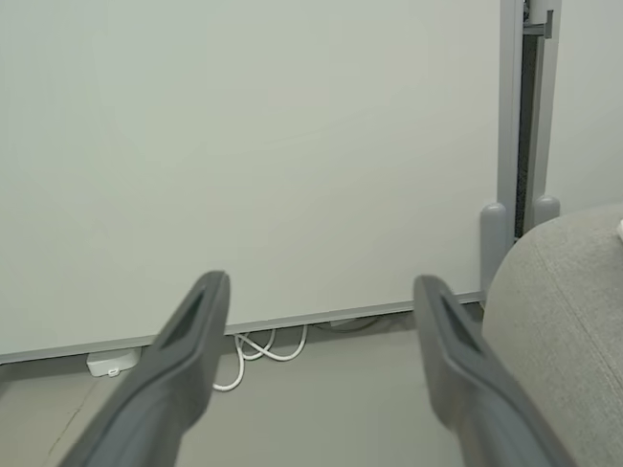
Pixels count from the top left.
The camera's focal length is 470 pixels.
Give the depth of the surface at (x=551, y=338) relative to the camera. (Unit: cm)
approximately 34.3 centimeters
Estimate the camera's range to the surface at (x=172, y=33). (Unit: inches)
approximately 24.8 inches
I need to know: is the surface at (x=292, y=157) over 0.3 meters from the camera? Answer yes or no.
yes
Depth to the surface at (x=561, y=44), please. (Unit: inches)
approximately 24.5 inches
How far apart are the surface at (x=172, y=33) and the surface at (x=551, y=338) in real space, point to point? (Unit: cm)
approximately 57.4 centimeters
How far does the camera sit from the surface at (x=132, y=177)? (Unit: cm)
approximately 71.8 centimeters
